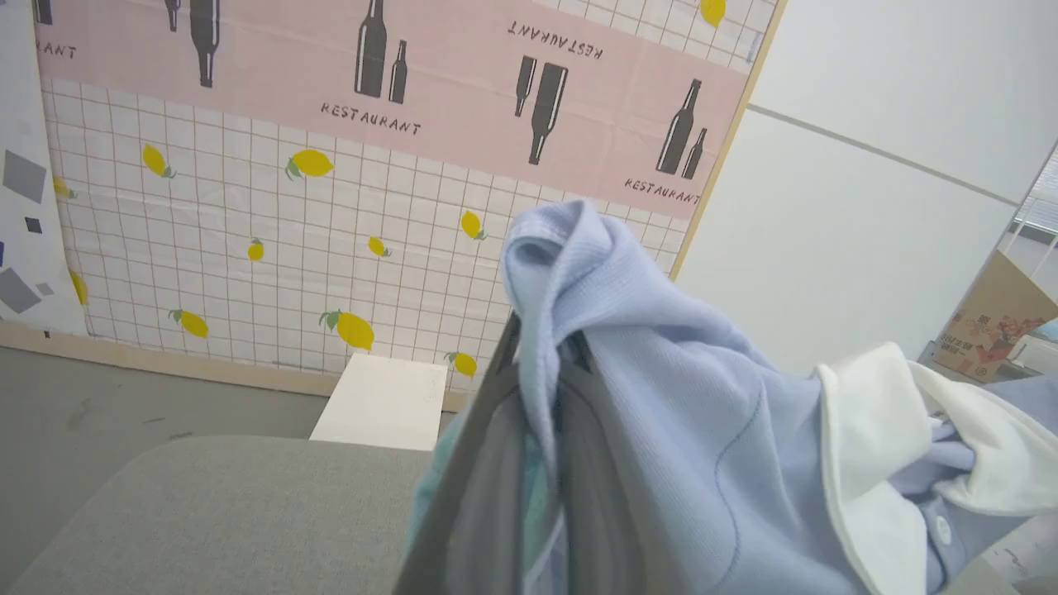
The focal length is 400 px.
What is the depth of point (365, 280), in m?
0.844
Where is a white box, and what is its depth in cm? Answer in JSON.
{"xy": [384, 401], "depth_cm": 81.1}
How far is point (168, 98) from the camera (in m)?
0.662
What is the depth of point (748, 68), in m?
0.763
